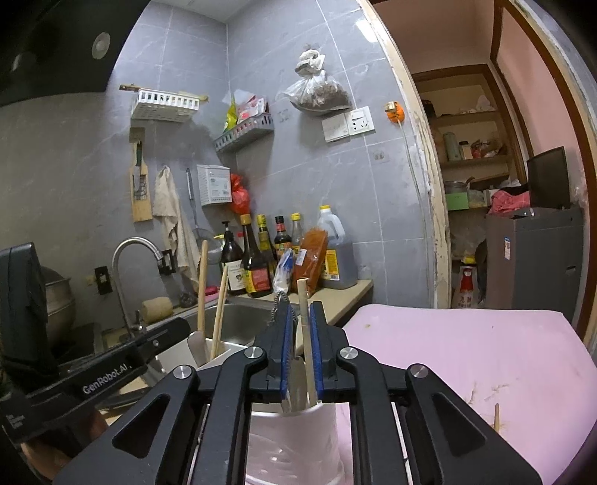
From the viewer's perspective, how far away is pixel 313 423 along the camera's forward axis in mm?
100

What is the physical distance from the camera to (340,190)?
0.714m

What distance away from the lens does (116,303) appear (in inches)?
21.21

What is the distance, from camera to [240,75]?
0.867 metres

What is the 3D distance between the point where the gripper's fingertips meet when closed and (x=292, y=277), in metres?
0.575

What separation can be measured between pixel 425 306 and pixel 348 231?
35.1 centimetres

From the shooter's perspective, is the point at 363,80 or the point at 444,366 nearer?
the point at 444,366

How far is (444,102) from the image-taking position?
1353 mm

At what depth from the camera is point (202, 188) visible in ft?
2.618

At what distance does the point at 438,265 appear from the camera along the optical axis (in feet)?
1.919

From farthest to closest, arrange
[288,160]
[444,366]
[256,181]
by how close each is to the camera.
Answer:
[256,181] → [288,160] → [444,366]

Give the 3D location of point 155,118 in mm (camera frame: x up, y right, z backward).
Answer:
(484, -520, -627)

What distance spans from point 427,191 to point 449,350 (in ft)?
1.499

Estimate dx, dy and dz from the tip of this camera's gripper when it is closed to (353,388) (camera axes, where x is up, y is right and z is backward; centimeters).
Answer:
(-1.1, 1.8, 6.4)

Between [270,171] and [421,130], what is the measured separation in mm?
577

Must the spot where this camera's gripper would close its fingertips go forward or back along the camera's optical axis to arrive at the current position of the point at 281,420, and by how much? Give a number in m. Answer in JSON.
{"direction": "back", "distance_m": 0.032}

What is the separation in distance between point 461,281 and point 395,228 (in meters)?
1.091

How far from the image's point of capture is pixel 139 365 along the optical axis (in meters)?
0.092

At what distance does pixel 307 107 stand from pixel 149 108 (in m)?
0.542

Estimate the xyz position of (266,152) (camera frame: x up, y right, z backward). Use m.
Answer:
(0.388, -0.119, -0.863)

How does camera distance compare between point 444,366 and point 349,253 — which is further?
point 349,253

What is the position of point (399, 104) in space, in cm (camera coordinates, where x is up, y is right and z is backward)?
(43.5, 31.2, -53.9)

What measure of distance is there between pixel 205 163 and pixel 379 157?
2.170ft

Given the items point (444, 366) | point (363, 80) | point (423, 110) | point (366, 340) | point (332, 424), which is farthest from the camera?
point (363, 80)

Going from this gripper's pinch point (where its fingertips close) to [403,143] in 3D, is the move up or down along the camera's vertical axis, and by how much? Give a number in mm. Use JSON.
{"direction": "up", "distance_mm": 345}

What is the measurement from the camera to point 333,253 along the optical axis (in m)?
0.657
